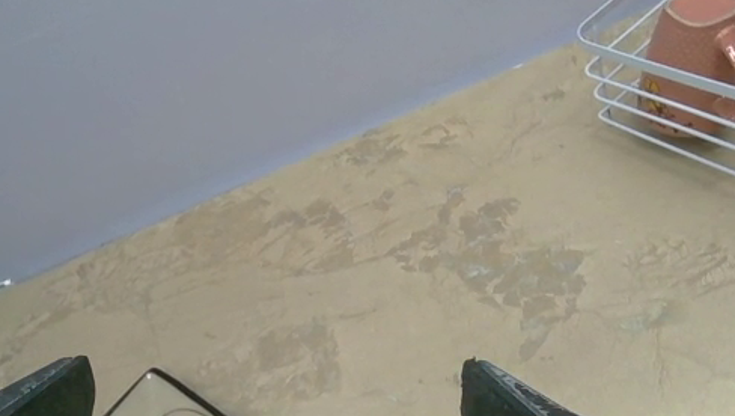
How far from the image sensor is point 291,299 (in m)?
0.613

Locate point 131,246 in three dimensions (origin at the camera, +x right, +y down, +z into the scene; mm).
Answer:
(-270, 44, 719)

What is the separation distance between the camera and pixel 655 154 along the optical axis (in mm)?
628

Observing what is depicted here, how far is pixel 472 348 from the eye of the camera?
534mm

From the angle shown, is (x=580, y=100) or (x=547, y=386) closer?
(x=547, y=386)

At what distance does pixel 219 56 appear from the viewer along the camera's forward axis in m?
0.656

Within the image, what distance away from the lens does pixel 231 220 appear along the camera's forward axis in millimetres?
708

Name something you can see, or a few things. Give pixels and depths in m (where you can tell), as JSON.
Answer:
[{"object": "white wire dish rack", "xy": [624, 67]}, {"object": "pink cup", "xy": [701, 58], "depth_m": 0.544}]

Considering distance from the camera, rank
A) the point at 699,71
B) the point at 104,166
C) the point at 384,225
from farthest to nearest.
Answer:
the point at 104,166, the point at 384,225, the point at 699,71

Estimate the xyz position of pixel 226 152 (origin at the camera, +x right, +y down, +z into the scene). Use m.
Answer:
(-0.160, -0.061, 0.728)

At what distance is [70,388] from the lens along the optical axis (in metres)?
0.126

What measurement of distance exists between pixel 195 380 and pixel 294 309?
113 mm

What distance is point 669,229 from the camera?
569 mm

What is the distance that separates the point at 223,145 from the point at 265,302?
0.658ft

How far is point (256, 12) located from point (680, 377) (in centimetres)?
48.3

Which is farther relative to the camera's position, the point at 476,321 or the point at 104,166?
the point at 104,166

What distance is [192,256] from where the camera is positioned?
68.3 centimetres

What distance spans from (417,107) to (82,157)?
37.4 cm
